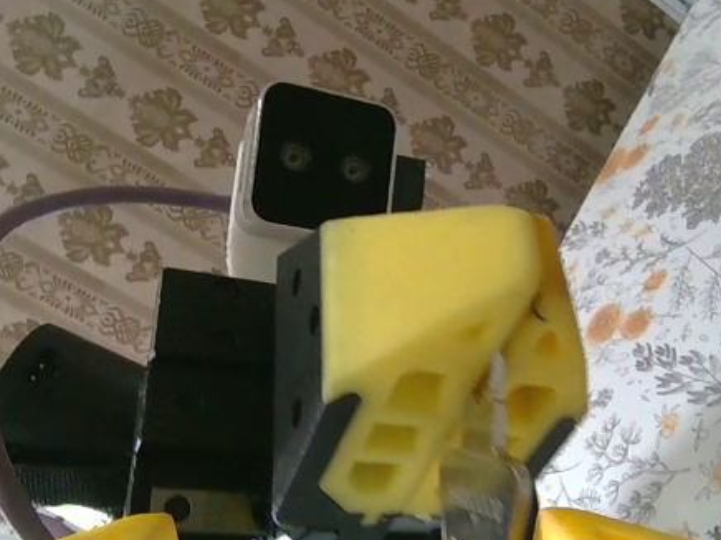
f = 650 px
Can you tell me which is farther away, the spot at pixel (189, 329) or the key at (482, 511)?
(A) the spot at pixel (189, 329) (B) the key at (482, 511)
(A) the spot at pixel (189, 329)

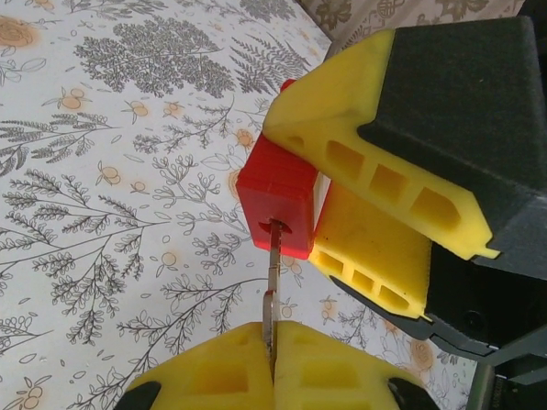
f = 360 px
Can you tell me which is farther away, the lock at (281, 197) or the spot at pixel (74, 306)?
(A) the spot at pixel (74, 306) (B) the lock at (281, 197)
(A) the spot at pixel (74, 306)

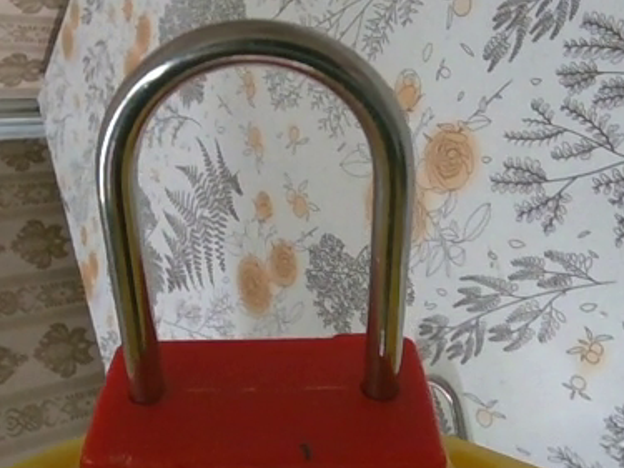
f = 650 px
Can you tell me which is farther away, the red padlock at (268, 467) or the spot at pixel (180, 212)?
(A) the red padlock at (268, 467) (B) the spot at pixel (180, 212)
(B) the spot at pixel (180, 212)

